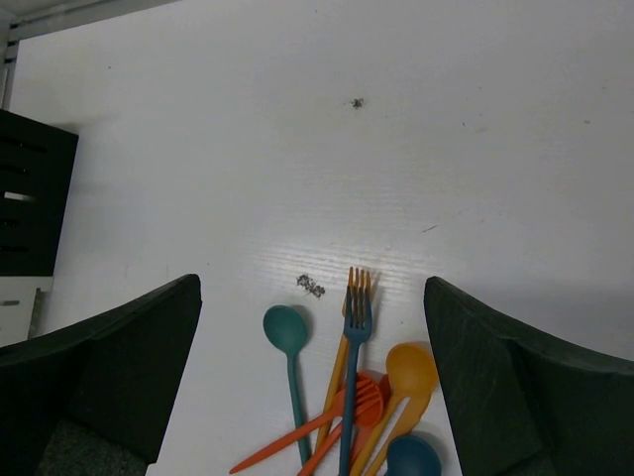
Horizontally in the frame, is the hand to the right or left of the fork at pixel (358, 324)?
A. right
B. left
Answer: B. left
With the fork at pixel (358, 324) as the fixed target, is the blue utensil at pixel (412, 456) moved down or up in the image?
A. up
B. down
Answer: A. up
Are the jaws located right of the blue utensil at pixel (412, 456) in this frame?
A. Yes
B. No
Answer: B. No
